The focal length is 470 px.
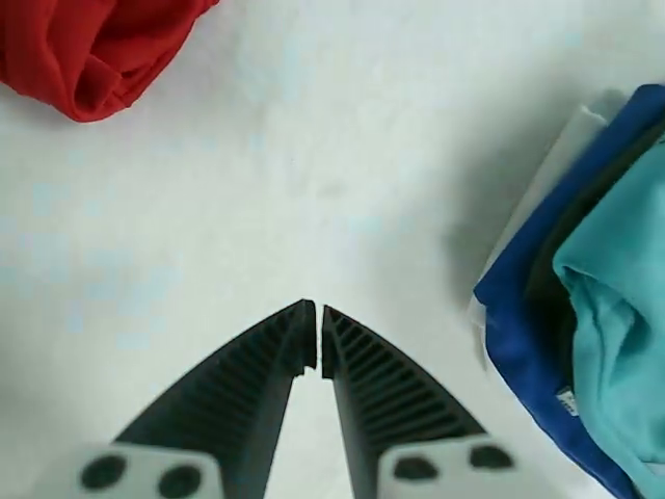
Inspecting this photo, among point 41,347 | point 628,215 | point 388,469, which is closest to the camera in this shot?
point 388,469

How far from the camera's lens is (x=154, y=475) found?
0.070m

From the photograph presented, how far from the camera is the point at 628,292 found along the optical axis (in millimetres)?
143

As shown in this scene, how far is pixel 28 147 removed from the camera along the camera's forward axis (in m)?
0.181

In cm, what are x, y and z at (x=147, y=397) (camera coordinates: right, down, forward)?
(-8.6, 6.5, 20.6)

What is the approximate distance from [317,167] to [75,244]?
0.103m

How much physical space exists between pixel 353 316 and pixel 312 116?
0.090m

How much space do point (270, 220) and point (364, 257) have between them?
4.5cm

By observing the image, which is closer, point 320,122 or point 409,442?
point 409,442

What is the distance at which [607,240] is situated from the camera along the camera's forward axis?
14.9 centimetres

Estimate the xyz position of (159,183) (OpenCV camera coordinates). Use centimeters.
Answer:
(-7.5, -2.7, 19.1)

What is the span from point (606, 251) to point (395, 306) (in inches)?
3.72

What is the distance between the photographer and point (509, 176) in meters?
0.213

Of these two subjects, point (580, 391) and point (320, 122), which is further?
point (320, 122)

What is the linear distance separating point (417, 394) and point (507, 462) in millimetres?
23

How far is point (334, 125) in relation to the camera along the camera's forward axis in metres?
0.197

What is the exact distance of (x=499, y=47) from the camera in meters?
0.201

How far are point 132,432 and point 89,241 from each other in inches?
5.20

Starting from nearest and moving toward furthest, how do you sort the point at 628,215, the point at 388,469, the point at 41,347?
the point at 388,469 < the point at 628,215 < the point at 41,347

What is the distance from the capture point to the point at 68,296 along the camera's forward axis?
7.63 inches

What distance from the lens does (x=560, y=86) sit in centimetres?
20.9

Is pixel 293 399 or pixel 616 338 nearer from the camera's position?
pixel 616 338

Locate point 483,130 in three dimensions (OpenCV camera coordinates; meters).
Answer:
(0.062, -0.053, 0.207)
